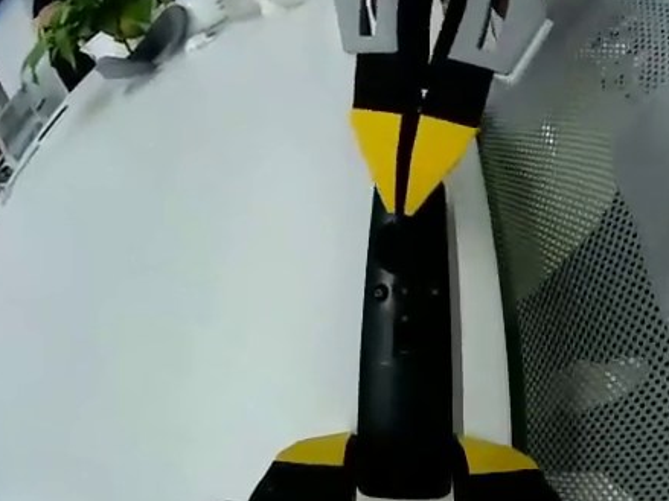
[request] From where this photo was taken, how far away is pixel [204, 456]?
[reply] 0.132 m.
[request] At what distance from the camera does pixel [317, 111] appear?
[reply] 0.236 m.
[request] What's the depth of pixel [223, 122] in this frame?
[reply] 0.259 m.
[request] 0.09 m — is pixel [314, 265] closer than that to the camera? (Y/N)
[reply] N.
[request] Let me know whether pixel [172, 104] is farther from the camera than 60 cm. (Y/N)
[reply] N.
